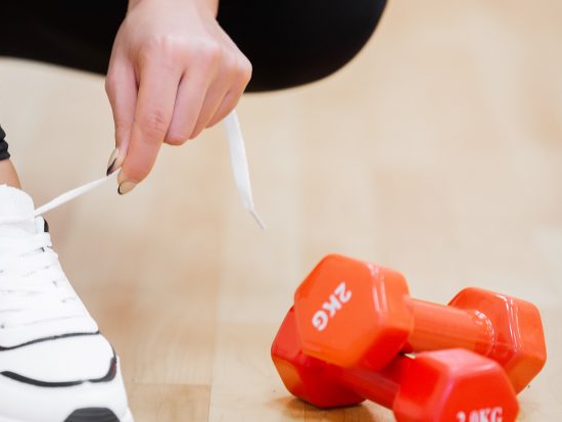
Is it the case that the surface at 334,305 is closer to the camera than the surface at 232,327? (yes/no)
Yes.
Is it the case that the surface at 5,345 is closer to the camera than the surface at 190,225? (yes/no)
Yes.
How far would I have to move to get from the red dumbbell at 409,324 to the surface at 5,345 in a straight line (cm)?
28.3cm.
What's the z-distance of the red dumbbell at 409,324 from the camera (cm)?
100.4cm.
